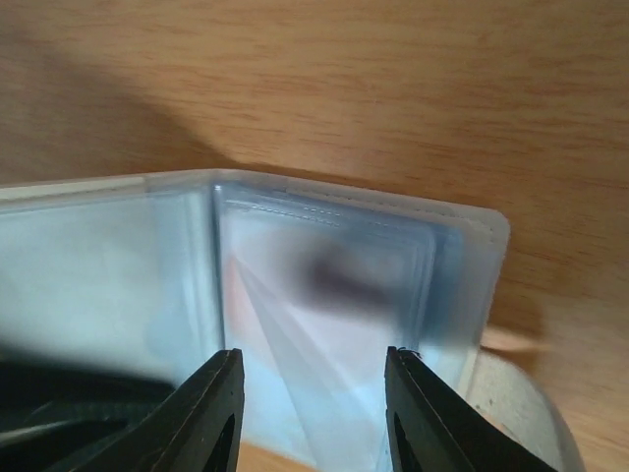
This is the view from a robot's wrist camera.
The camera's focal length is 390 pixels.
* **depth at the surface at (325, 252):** 0.106m
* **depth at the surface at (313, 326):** 0.116m
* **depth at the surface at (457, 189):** 0.093m
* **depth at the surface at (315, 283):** 0.111m
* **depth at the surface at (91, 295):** 0.110m
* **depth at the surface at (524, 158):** 0.085m
